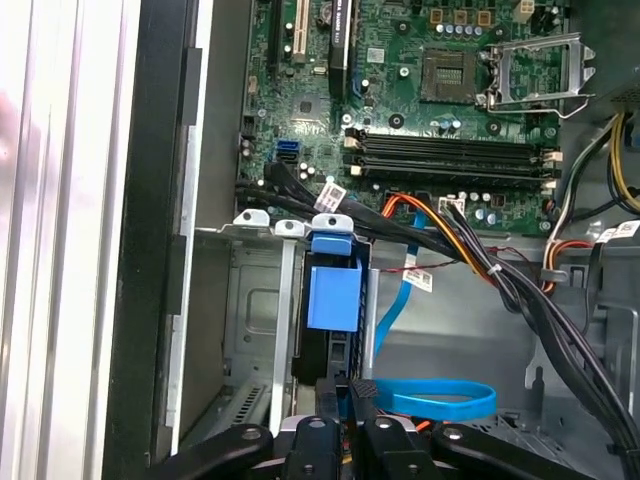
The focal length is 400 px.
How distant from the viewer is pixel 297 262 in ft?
0.572

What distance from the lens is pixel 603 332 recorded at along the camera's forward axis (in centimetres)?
30.1

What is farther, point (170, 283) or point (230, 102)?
point (230, 102)

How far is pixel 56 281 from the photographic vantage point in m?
0.331

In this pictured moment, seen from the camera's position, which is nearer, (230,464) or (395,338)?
(230,464)

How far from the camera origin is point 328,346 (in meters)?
0.170

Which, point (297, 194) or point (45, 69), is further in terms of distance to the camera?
point (45, 69)

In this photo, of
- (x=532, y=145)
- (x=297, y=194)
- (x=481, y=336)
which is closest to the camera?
(x=297, y=194)

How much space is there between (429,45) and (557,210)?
0.161m

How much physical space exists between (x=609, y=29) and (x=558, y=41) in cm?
3.1

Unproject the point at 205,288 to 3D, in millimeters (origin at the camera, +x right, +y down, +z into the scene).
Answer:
(-72, 27, 253)

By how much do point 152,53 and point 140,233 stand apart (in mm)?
71

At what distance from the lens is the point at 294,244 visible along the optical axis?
17.0 cm

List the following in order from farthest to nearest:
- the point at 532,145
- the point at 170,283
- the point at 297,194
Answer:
the point at 532,145 > the point at 297,194 > the point at 170,283

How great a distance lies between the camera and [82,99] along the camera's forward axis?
33.6 cm

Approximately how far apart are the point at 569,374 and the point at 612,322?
132 mm

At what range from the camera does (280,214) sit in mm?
301

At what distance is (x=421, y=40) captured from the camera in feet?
1.011

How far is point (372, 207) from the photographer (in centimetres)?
30.3

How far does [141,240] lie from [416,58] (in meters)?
0.257

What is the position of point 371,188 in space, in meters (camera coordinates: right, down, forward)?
(0.040, -0.044, 0.303)

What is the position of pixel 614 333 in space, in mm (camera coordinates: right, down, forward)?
(218, 64, 288)

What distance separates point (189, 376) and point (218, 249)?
93 millimetres
